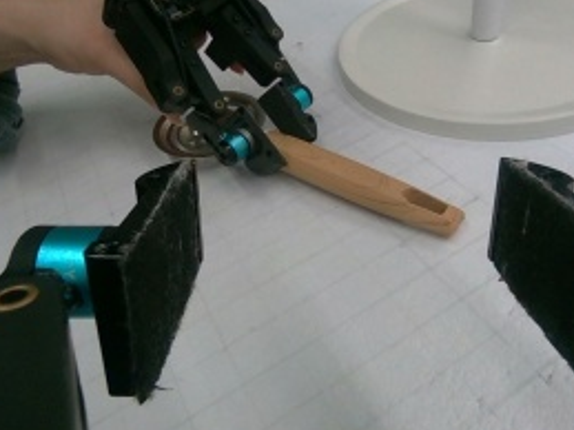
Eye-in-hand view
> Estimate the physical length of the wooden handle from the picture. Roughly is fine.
roughly 4 inches
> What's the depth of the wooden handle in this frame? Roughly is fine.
roughly 10 inches
